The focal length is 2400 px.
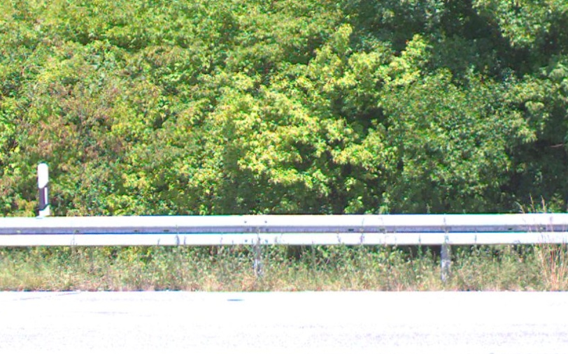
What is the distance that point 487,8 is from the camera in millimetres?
29197

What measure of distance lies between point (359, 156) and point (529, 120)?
1930mm

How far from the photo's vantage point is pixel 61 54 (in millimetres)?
29881

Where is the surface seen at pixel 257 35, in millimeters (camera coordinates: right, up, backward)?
(-322, 1720, -29289)

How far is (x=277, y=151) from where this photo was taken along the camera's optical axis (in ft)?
89.4

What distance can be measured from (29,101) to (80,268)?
395 cm

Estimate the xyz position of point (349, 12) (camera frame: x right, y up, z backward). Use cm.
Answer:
(77, 192, -2819)

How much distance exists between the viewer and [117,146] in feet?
92.0

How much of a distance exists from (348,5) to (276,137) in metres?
1.92

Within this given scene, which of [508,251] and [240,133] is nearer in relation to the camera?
[508,251]

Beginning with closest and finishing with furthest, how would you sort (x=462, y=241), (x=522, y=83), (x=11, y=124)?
1. (x=462, y=241)
2. (x=522, y=83)
3. (x=11, y=124)

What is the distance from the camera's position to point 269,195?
27.6 m

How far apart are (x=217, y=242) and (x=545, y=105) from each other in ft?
12.8

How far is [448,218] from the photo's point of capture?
24900mm

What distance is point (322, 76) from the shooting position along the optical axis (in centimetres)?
2748

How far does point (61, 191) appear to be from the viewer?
2844 centimetres

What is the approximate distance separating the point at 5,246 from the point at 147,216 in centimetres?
198

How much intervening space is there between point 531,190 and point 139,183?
468 cm

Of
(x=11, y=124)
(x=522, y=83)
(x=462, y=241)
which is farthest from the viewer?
(x=11, y=124)

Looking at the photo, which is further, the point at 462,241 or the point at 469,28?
the point at 469,28

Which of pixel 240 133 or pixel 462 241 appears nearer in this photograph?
pixel 462 241

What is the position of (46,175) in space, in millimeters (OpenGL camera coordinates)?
(-2788, 16, -28183)

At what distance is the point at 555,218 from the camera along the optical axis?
81.3 feet
